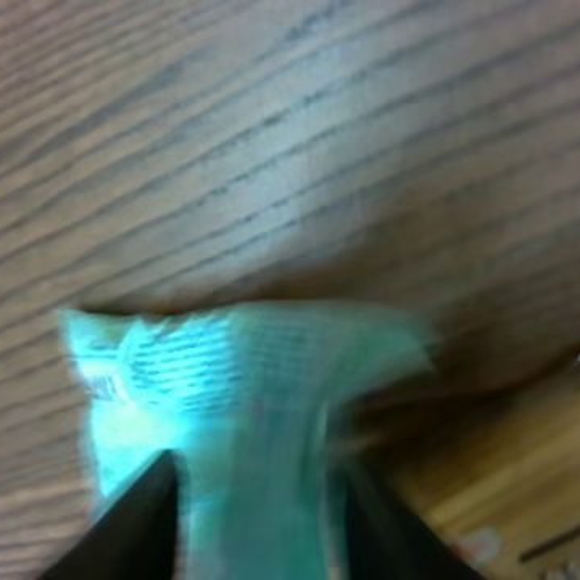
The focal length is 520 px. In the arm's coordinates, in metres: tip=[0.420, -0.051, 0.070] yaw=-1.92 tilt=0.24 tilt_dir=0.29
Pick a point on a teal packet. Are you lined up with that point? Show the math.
Teal packet: at (219, 385)
Going straight down, the gripper lands at: (292, 352)
Gap right in the image: about -0.022 m
Gap up in the image: about -0.011 m
Image right, in the arm's axes = (cos(yaw), sin(yaw)) = (cos(-1.92), sin(-1.92)) = (-0.342, -0.940)
Image up, in the arm's axes = (-sin(yaw), cos(yaw)) = (0.940, -0.342)
Move = gap right * image right + gap up * image up = -0.022 * (-0.342, -0.940) + (-0.011) * (0.940, -0.342) = (-0.003, 0.024) m
Target = tip + move = (0.420, -0.051) + (-0.003, 0.024) = (0.417, -0.027) m
Distance to move = sqrt((-0.003)^2 + 0.024^2) = 0.024 m
Lined up (within 0.02 m)? 0.024 >= 0.02, so no
